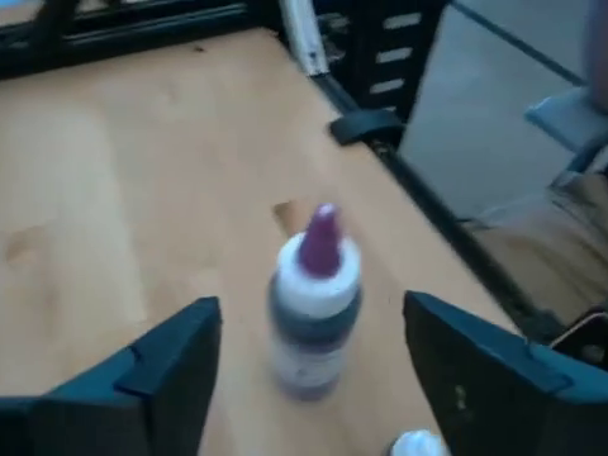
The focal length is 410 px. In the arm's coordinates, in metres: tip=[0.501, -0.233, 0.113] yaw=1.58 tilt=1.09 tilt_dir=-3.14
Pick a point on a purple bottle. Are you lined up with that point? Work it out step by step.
Purple bottle: at (314, 289)
Going straight down, the gripper lands at: (294, 434)
Gap right in the picture: about 0.003 m
Gap up in the picture: about 0.018 m
Picture right, in the arm's axes = (cos(yaw), sin(yaw)) = (cos(1.58), sin(1.58)) = (-0.009, 1.000)
Picture up, in the arm's axes = (-sin(yaw), cos(yaw)) = (-1.000, -0.009)
Move = gap right * picture right + gap up * picture up = 0.003 * (-0.009, 1.000) + 0.018 * (-1.000, -0.009) = (-0.018, 0.003) m
Target = tip + move = (0.501, -0.233) + (-0.018, 0.003) = (0.483, -0.230) m
Distance to move = sqrt((-0.018)^2 + 0.003^2) = 0.018 m
Lined up (within 0.02 m)? 0.018 < 0.02, so yes
